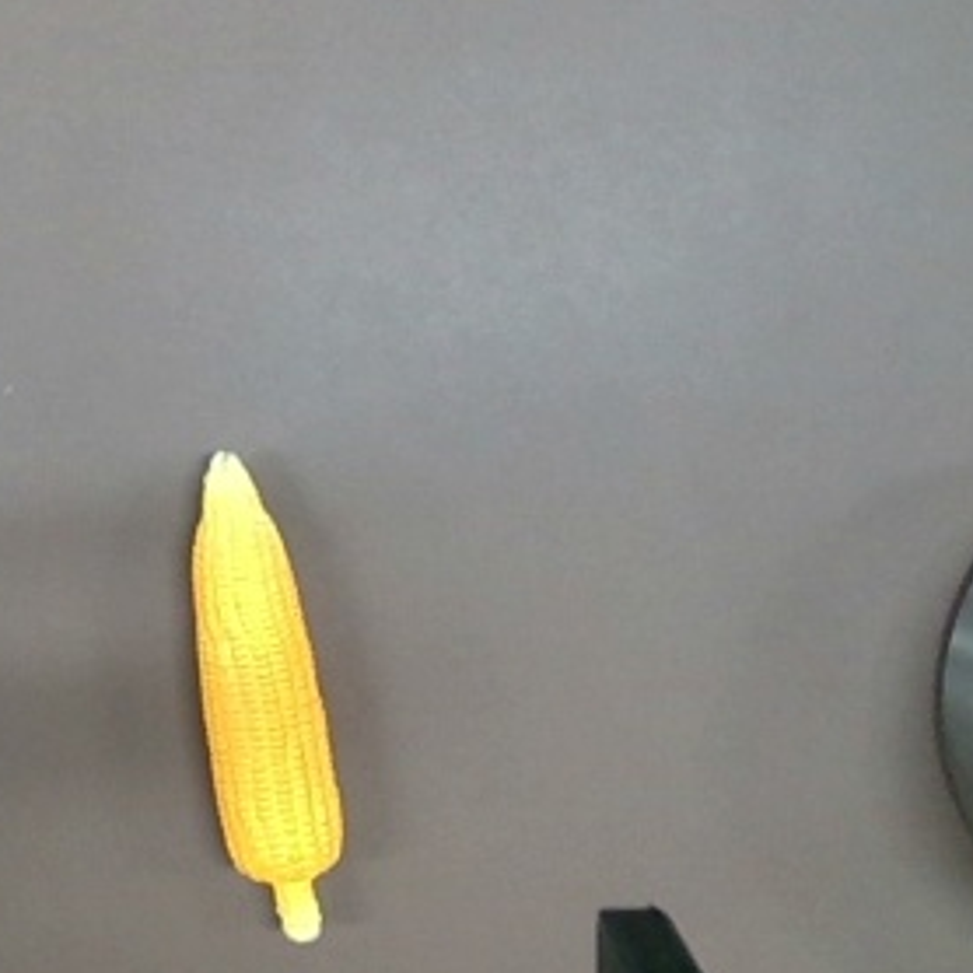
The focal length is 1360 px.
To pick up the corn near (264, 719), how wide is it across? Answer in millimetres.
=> 48 millimetres.
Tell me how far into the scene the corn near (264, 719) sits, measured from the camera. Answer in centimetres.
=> 55.2 centimetres.
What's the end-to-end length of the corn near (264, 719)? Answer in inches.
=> 8.3 inches.
